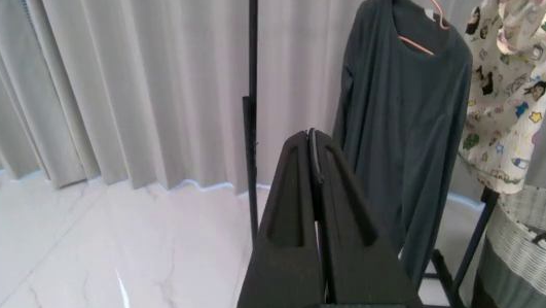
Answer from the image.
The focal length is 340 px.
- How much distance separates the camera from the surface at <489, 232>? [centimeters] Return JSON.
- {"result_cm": 99.3}
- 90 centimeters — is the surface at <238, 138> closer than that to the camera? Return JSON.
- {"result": false}
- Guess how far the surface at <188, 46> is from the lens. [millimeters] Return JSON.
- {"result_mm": 1403}
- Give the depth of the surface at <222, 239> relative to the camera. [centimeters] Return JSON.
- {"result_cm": 146.2}
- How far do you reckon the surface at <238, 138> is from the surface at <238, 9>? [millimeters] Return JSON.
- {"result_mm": 575}
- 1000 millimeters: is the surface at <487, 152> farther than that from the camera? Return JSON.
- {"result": false}
